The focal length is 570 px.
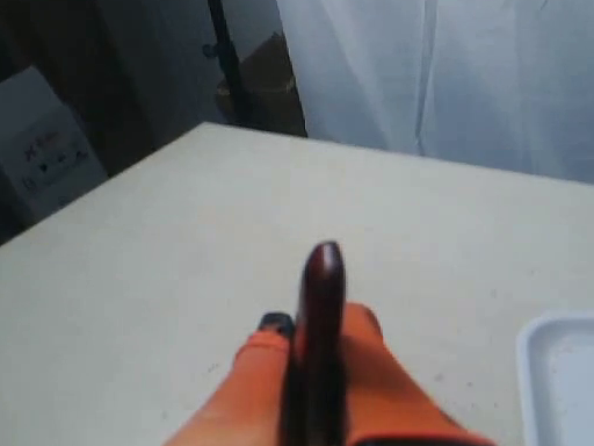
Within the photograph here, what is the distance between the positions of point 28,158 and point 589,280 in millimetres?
1259

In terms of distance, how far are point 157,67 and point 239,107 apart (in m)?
0.78

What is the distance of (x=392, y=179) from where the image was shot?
1.832 ft

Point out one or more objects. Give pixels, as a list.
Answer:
- dark wooden spoon (321, 281)

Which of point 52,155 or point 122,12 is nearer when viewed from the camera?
point 52,155

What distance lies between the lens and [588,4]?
51.7cm

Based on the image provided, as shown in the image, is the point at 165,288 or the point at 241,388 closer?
the point at 241,388

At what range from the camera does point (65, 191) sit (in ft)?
4.62

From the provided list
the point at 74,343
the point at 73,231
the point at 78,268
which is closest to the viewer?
the point at 74,343

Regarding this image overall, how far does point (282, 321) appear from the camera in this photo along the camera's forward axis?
11.1cm

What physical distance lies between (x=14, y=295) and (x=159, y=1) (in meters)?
1.06

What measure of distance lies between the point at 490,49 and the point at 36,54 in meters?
1.28

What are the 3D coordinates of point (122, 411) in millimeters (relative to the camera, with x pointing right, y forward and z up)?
(-117, 394, -126)

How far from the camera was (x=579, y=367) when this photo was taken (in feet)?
1.09

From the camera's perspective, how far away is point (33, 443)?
1.284 feet

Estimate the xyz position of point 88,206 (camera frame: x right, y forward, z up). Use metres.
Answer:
(-0.243, 0.674, 0.020)

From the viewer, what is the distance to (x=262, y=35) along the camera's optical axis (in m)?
1.10

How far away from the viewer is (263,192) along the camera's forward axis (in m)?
0.60
